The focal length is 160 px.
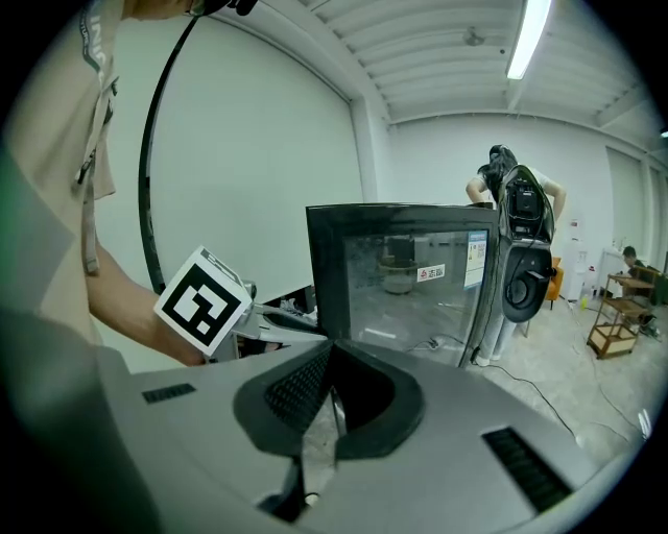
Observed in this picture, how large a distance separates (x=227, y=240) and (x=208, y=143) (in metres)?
0.493

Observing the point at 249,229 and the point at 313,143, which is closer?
the point at 249,229

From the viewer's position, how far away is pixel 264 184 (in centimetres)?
79.9

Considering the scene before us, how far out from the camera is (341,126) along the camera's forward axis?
1.301m

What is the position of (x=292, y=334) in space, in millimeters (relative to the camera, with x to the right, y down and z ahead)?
(-50, 85, 174)

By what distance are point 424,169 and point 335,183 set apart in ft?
5.681

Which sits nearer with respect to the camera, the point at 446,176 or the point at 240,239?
the point at 240,239

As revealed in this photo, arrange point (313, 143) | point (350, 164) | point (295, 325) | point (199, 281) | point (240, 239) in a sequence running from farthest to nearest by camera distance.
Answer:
point (350, 164) > point (313, 143) > point (240, 239) > point (295, 325) > point (199, 281)

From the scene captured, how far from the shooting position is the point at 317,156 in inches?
43.15

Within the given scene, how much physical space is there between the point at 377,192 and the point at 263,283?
4.647 feet

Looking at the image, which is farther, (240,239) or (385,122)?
(385,122)

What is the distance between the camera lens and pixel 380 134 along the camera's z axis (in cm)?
170.0

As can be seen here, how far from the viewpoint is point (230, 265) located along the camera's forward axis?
0.706 metres

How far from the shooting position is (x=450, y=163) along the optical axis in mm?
1805

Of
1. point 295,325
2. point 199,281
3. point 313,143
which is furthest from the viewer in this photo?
point 313,143

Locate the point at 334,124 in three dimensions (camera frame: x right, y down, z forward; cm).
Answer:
(-0.2, -131.4, 121.5)

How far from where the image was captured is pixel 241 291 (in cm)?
12.3

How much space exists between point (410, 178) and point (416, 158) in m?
0.357

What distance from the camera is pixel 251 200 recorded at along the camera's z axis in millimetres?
754

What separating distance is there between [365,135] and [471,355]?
2019 millimetres

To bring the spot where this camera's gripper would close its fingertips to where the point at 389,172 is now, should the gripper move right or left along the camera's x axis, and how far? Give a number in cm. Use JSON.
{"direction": "right", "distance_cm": 78.5}

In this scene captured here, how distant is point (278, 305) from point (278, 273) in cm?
22.3

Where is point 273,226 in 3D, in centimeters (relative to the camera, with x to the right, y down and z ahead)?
(-35.7, -21.1, 88.1)

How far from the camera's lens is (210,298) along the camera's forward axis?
10.9 cm

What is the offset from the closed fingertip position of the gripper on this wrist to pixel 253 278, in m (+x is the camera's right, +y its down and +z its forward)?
(-0.443, 0.037, 0.704)

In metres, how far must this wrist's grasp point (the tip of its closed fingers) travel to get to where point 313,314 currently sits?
1.120

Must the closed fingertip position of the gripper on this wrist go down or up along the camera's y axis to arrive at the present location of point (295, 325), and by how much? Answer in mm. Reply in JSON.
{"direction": "down", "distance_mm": 41}
